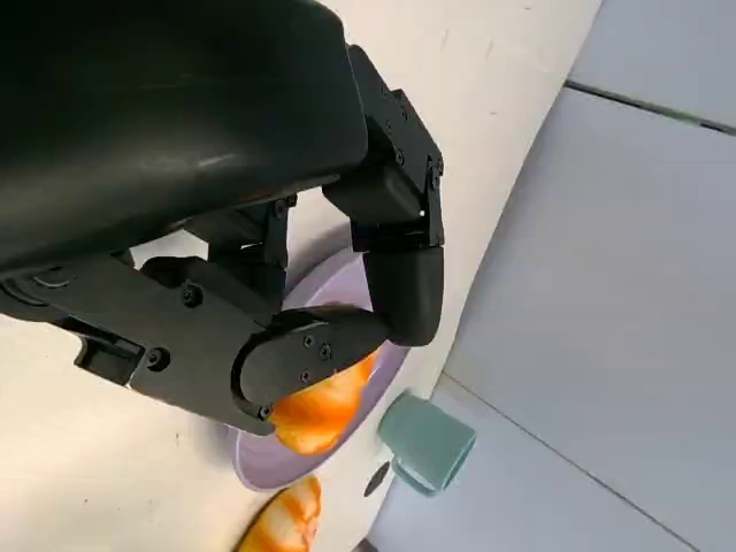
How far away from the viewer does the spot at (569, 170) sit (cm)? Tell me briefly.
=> Roughly 51 cm from the viewpoint.
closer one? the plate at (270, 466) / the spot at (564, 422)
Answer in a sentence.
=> The plate at (270, 466) sits closer.
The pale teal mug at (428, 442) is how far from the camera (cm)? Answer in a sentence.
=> Its depth is about 50 cm.
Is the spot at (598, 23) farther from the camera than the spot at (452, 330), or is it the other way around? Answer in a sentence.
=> That would be the spot at (452, 330).
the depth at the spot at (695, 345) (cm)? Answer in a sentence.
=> It's roughly 46 cm from the lens.
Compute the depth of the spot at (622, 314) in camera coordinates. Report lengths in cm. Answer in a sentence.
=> That's 49 cm.
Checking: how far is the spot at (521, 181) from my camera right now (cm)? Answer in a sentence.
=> The camera is 54 cm from the spot at (521, 181).
